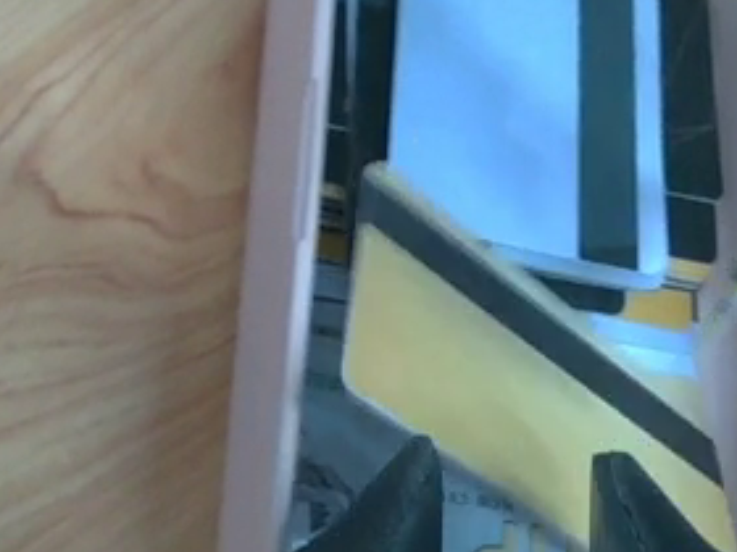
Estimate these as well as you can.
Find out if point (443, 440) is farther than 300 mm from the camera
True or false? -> False
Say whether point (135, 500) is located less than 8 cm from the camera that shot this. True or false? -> False
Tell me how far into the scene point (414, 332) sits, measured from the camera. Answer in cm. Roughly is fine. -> Point (414, 332) sits about 17 cm away.
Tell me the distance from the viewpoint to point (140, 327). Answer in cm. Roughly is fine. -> Roughly 19 cm.
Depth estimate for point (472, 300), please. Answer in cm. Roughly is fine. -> Around 18 cm.
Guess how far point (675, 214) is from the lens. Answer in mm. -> Roughly 216 mm from the viewpoint.
